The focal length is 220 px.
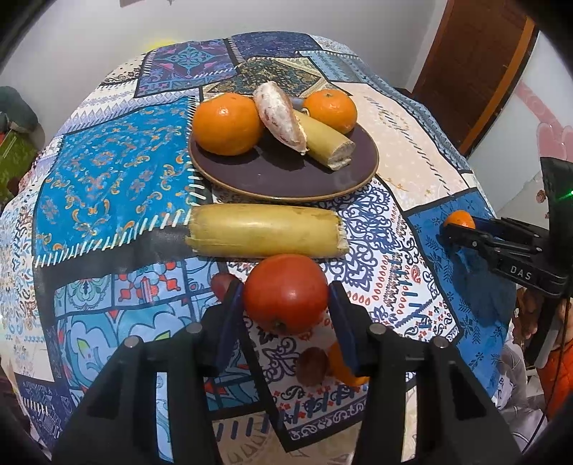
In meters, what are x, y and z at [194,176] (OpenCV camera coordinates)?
(-0.083, -0.048, 0.181)

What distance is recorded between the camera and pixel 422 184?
0.221 m

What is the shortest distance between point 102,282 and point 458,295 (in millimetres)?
316

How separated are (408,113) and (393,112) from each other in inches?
1.52

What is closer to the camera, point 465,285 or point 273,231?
point 273,231

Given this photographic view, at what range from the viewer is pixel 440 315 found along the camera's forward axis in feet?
0.474

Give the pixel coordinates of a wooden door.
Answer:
(473, 64)

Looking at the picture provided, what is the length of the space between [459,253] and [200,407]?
0.840 ft

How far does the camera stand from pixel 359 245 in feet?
0.559

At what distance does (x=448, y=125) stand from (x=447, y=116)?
0.082 meters

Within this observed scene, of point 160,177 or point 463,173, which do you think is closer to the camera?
point 160,177

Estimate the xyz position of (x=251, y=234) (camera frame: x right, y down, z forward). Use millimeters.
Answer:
(-23, 3, 138)

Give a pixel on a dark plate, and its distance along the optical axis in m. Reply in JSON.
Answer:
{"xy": [283, 172], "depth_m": 0.193}

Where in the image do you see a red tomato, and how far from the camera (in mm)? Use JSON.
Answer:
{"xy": [285, 292], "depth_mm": 105}

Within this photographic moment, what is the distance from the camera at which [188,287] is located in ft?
0.463

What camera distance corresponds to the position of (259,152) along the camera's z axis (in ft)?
0.671

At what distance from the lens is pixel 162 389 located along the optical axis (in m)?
0.099

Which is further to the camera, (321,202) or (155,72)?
(155,72)

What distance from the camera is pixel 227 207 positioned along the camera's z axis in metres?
0.143

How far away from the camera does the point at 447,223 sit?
178 mm
